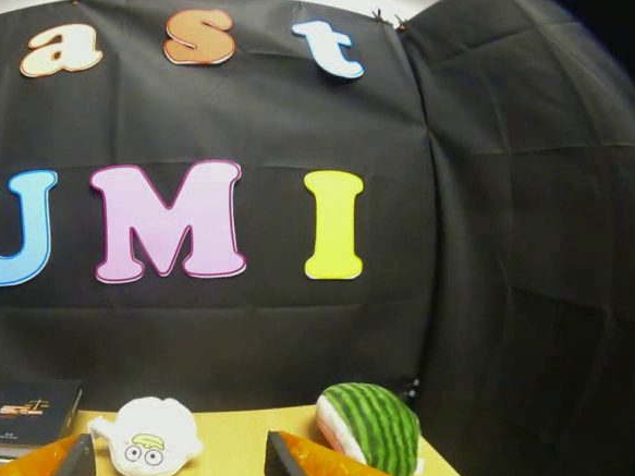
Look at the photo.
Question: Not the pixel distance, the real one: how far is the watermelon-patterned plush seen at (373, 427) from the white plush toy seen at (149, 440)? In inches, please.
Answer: 13.8

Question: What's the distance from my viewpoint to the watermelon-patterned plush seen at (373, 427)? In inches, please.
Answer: 18.4

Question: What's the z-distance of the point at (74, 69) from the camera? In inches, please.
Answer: 28.1

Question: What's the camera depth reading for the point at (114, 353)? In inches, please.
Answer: 28.6

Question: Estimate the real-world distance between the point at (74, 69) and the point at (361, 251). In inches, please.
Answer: 38.3

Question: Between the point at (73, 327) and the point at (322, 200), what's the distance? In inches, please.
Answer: 29.2

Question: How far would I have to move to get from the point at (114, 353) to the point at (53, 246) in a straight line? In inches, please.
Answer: 13.7

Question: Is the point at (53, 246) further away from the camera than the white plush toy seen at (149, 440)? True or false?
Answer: True

